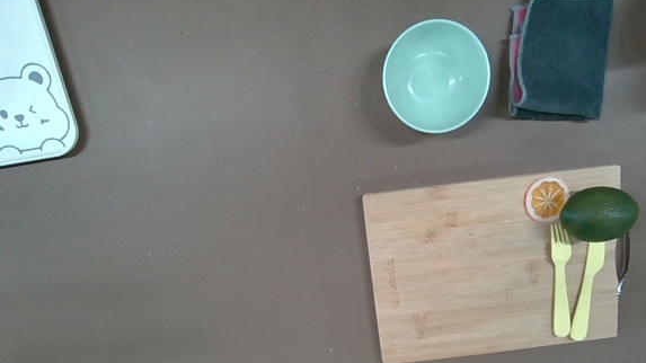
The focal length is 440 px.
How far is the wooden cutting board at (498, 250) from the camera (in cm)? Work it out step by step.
Actual span ≈ 23.9 cm
Endpoints: (490, 180), (510, 350)
Apparent span = √((510 - 490)² + (350 - 180)²) = 171 px
Distance = focal length × actual span / apparent span = 440 × 23.9 / 171 = 61.5 cm
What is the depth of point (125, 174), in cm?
56.2
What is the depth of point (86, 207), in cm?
57.1
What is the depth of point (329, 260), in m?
0.590
